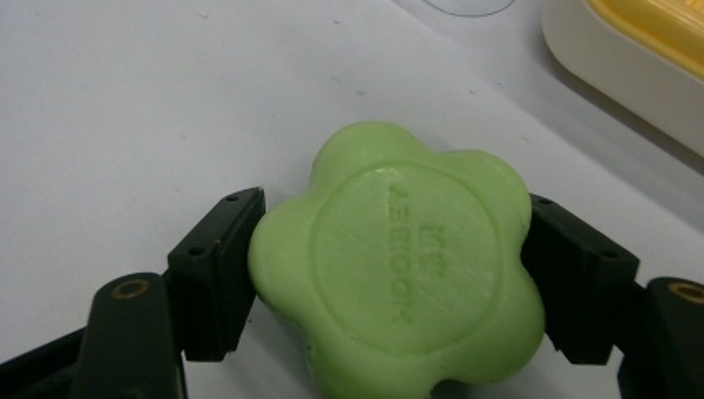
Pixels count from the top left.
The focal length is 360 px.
- Which is farther from the spot the photo was taken from, pixel [668, 29] or the green flower-shaped soap seen at [399, 266]?
- Pixel [668, 29].
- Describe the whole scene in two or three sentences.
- A black two-fingered gripper has its jaws on either side of a light green, flower-shaped piece that looks like soap, with raised or pressed lettering in a round panel on top. Beneath it is a white surface with a few small dark specks and marks. Part of a white and yellow object with a rounded corner shows at the top right.
- Which is closer to the camera if you compare pixel [455, 85] and pixel [417, 235]?
- Pixel [417, 235].
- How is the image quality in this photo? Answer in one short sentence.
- The photo is a bit soft and grainy, but the main shapes are easy to make out.
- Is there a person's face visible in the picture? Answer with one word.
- No
- depth of pixel [635, 102]
- 106 mm.
- Is it the case that pixel [226, 293] is closer to the camera than pixel [565, 195]? Answer yes or no.
- Yes.
